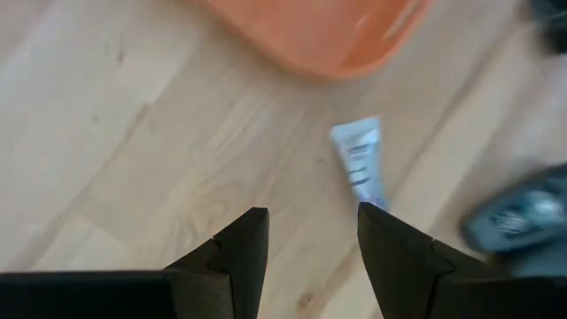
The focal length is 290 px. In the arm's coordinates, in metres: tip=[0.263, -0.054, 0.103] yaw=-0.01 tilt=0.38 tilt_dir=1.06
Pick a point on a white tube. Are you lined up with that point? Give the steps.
White tube: at (355, 136)
Where the gripper would land: (272, 184)
Offset right in the image ≈ 0.066 m
Offset up in the image ≈ 0.037 m
Image right, in the arm's axes = (cos(yaw), sin(yaw)) = (cos(-0.01), sin(-0.01)) = (1.000, -0.010)
Image up, in the arm's axes = (-sin(yaw), cos(yaw)) = (0.010, 1.000)
Move = offset right × image right + offset up × image up = 0.066 × (1.000, -0.010) + 0.037 × (0.010, 1.000) = (0.066, 0.036) m
Goal = tip + move = (0.263, -0.054) + (0.066, 0.036) = (0.329, -0.018) m
Distance to move = √(0.066² + 0.036²) = 0.075 m
Lined up (within 0.02 m)? 0.075 ≥ 0.02, so no
